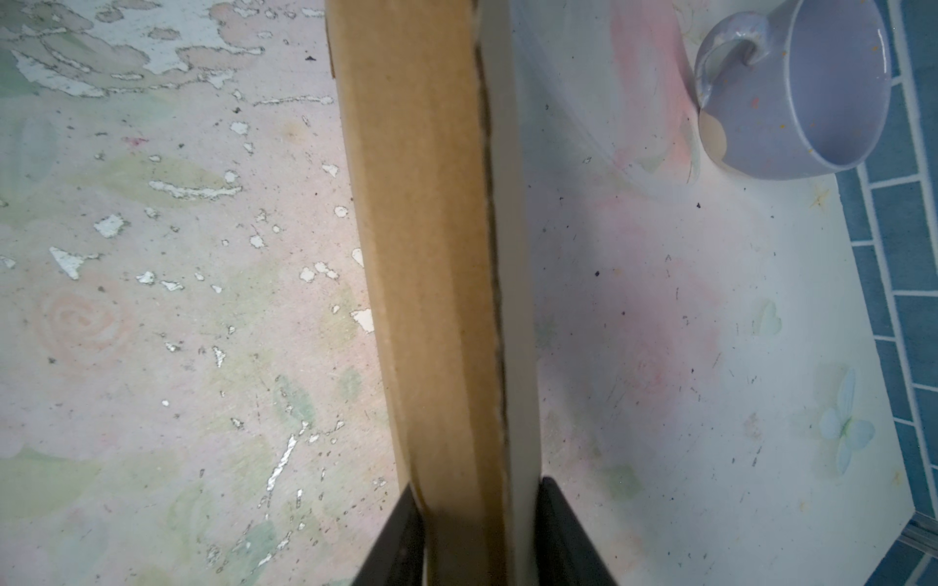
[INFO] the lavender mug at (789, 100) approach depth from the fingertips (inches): 7.1
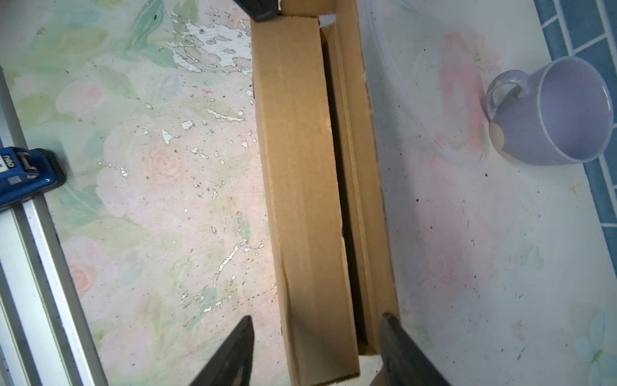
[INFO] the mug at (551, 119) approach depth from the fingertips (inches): 10.3
